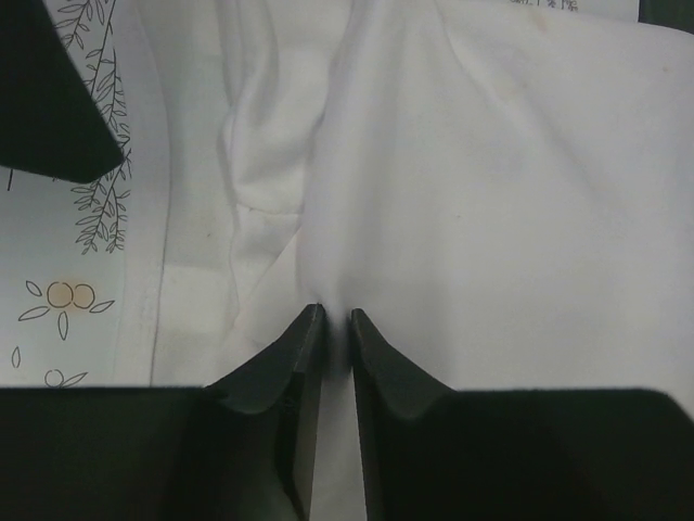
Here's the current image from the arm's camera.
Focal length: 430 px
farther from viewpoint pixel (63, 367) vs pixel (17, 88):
Pixel (63, 367).
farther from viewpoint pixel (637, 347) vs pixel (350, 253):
Pixel (637, 347).
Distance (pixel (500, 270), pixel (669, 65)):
10.9 cm.
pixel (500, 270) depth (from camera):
18.0 cm.
